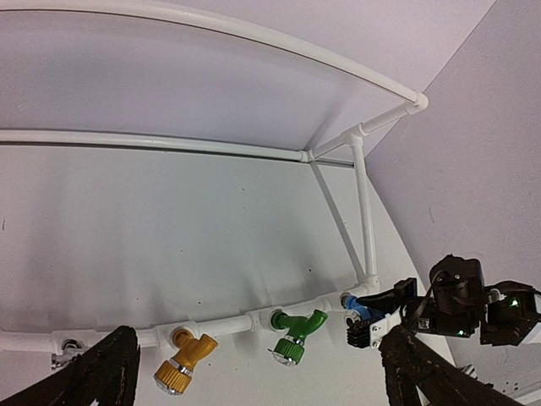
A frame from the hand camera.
Sideways move to line up with the pipe seen at (158, 12), please.
1) left 11.1 centimetres 2) right 11.1 centimetres
=> 1
How much approach distance remains between the fingertips and the pipe seen at (158, 12)?
1) 24.3 centimetres 2) 64.6 centimetres 3) 39.6 centimetres 4) 14.9 centimetres
=> 1
